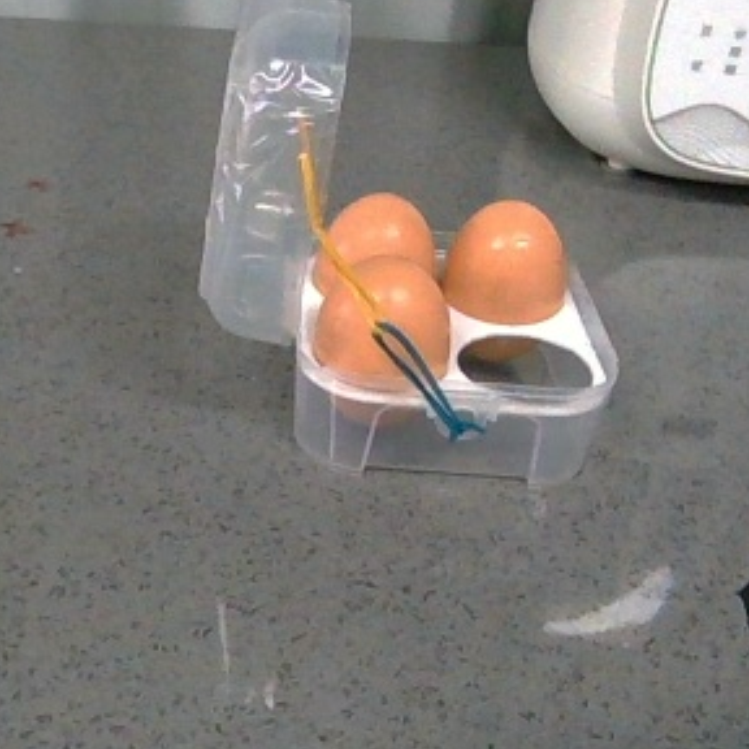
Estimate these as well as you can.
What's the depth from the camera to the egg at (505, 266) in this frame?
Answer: It's 13.4 inches away.
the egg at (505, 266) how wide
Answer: Around 1.5 inches, I'd say.
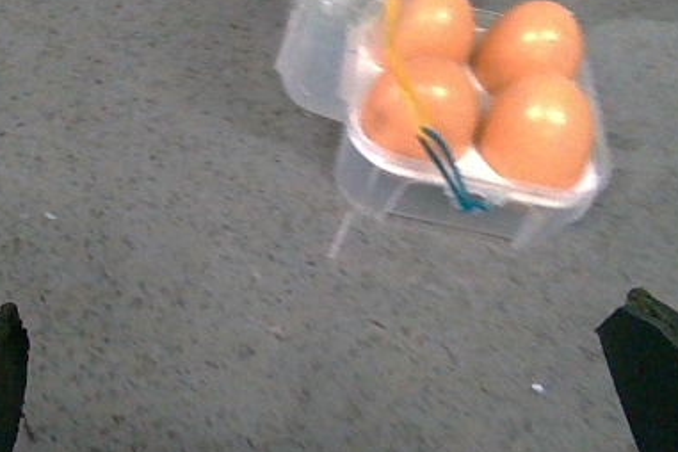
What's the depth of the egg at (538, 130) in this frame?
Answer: It's 10.0 inches away.
